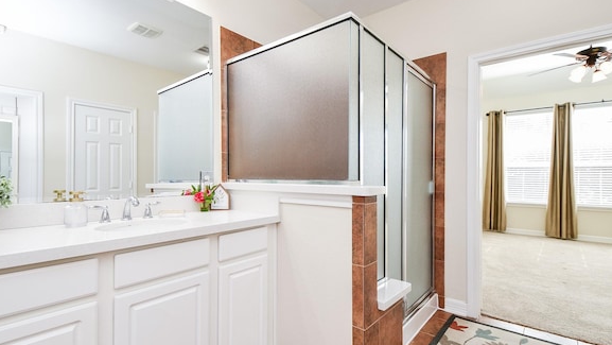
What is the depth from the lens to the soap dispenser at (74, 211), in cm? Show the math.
Edge pixels: (77, 190), (75, 227)
Physical span across the line of sight ≈ 17.1 cm
Apparent span = sqrt((77 - 75)^2 + (227 - 190)^2) = 37 px
Focal length ≈ 300 px
Distance from the camera = focal length * physical span / apparent span = 300 * 17.1 / 37 = 138.6 cm
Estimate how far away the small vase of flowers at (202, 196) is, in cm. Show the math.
Edge pixels: (181, 194), (215, 194)
Physical span across the line of sight ≈ 22.2 cm
Apparent span = 215 - 181 = 34 px
Distance from the camera = focal length * physical span / apparent span = 300 * 22.2 / 34 = 195.9 cm
